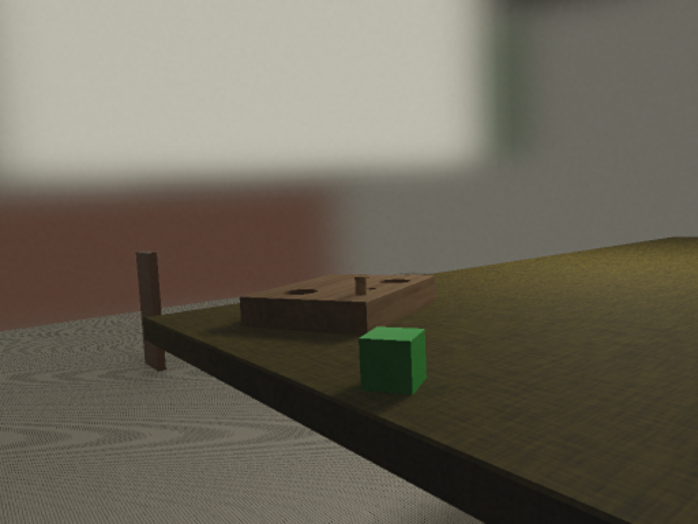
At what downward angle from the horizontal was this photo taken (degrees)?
About 5°.
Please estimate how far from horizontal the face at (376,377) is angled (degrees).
About 90°.
